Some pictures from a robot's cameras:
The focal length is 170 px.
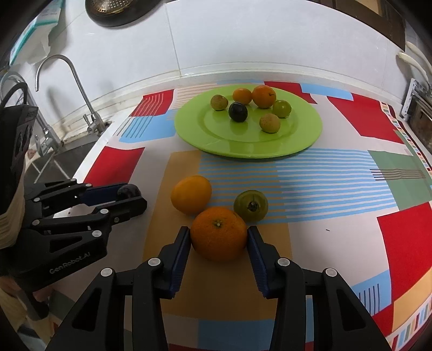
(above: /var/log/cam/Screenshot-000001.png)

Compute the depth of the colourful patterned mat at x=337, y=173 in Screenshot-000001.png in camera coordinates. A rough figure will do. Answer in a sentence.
Relative to the camera, the colourful patterned mat at x=337, y=173 in Screenshot-000001.png sits at a depth of 16 centimetres.
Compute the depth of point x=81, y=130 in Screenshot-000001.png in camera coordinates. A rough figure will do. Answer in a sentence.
Seen from the camera, point x=81, y=130 in Screenshot-000001.png lies at a depth of 37 centimetres.
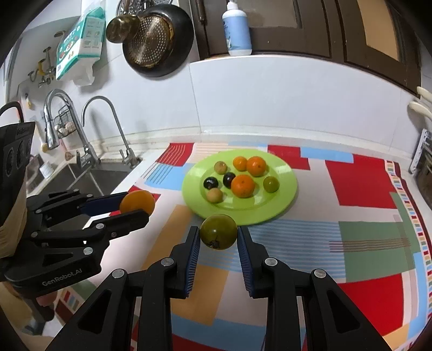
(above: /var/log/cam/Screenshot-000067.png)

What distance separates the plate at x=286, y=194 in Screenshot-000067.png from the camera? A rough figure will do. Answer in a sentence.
Measured from the camera, the plate at x=286, y=194 in Screenshot-000067.png is 26 centimetres away.
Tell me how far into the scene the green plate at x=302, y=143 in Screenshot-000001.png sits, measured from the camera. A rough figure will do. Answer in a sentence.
The z-distance from the camera to the green plate at x=302, y=143 in Screenshot-000001.png is 17 centimetres.
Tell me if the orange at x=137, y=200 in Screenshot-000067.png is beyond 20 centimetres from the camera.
No
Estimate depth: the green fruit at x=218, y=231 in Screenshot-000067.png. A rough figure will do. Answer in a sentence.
The green fruit at x=218, y=231 in Screenshot-000067.png is at a depth of 11 centimetres.
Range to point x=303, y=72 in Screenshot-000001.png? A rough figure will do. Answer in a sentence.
The distance between the camera and point x=303, y=72 in Screenshot-000001.png comes out to 28 centimetres.
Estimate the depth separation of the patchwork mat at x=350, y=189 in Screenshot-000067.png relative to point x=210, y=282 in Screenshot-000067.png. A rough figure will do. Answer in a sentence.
The range offset of the patchwork mat at x=350, y=189 in Screenshot-000067.png beyond point x=210, y=282 in Screenshot-000067.png is 8 centimetres.
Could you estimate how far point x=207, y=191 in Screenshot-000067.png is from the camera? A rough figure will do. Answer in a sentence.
Looking through the camera, point x=207, y=191 in Screenshot-000067.png is about 32 centimetres away.
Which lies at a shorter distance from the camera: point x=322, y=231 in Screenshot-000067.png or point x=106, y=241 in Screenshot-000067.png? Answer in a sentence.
Of point x=322, y=231 in Screenshot-000067.png and point x=106, y=241 in Screenshot-000067.png, the lower depth value goes to point x=106, y=241 in Screenshot-000067.png.
